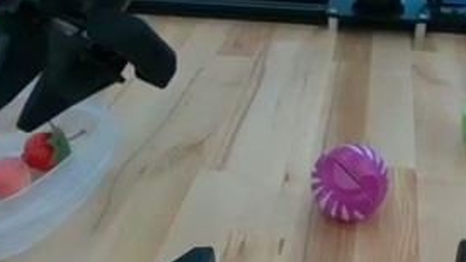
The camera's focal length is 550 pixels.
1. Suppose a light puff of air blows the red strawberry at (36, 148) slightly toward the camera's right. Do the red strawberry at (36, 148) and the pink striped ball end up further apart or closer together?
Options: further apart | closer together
closer together
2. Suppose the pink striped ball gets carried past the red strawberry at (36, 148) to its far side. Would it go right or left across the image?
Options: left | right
left
